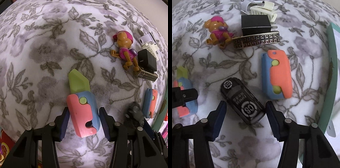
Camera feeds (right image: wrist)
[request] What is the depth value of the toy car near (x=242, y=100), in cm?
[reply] Close to 11.3 cm.
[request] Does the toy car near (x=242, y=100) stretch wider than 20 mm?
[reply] Yes
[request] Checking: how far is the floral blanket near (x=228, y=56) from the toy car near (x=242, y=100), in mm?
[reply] 84 mm
